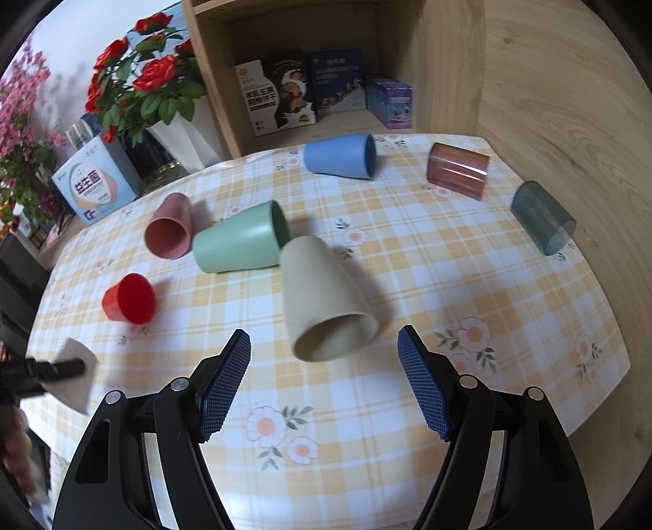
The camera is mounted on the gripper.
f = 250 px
Am I right that the point at (x=349, y=95) is closer to the camera than the point at (x=117, y=305), or not? -> No
between the point at (x=378, y=426) and the point at (x=452, y=341) which is further from camera -> The point at (x=452, y=341)
what depth is the point at (x=361, y=135) at
Answer in centimeters. -> Around 32.7 cm
I'm trying to tell which is farther from the camera, the point at (x=498, y=192) or the point at (x=189, y=149). -> The point at (x=189, y=149)
So how far is the point at (x=378, y=426) from the point at (x=361, y=135) in centimeters? -> Around 36.0 cm
